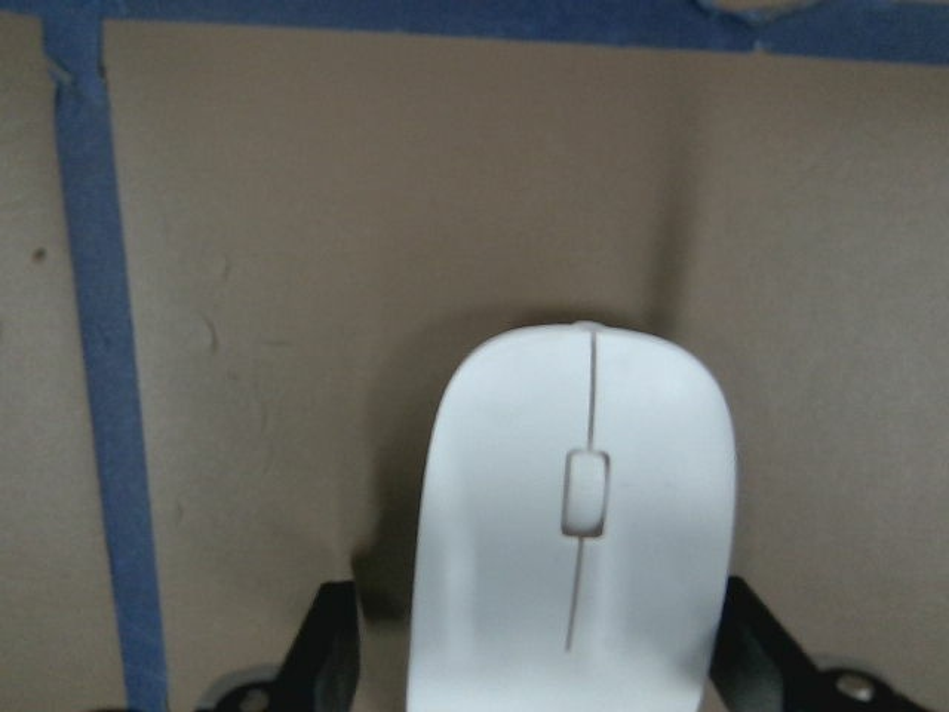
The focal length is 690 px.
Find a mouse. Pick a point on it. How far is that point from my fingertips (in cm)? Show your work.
Where the fingertips would meet: pixel (529, 609), depth: about 16.0 cm
Mouse: pixel (579, 511), depth: about 12.0 cm
Ahead = object depth - fingertip depth = 12.0 - 16.0 = -4.0 cm
Right of the fingertips: about 0.6 cm
Down from the fingertips: about -3.2 cm
Straight-line distance = sqrt(ahead^2 + right^2 + down^2) = sqrt((-4.0)^2 + 0.6^2 + (-3.2)^2) = 5.2 cm
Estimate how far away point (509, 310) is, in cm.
13.1
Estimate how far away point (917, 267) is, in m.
0.129
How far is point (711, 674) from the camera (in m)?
0.148
